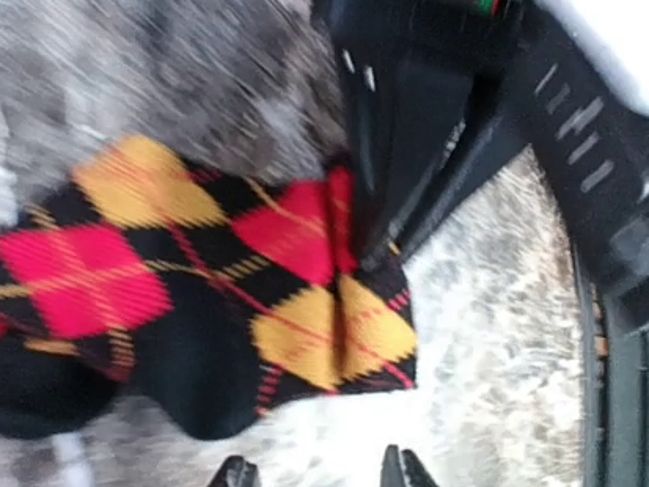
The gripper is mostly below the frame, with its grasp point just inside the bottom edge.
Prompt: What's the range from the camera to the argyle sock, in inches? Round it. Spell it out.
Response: Six inches

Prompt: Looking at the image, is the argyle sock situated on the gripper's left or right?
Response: Left

